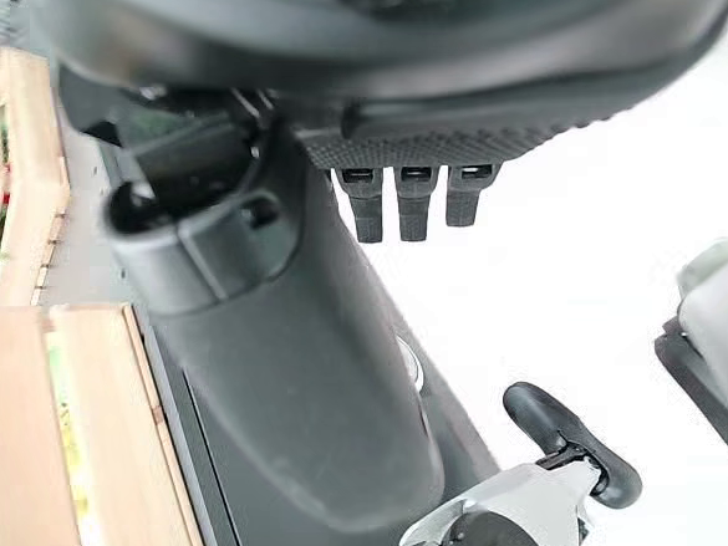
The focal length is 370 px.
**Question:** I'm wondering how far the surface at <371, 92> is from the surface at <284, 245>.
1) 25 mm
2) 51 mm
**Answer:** 1

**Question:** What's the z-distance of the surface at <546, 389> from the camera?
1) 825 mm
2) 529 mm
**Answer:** 2

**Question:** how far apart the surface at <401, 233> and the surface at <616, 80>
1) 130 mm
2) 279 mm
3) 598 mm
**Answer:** 1

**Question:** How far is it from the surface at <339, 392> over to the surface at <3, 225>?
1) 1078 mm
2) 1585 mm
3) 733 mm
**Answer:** 3

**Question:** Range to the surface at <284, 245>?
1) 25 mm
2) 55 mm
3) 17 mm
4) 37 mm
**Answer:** 2

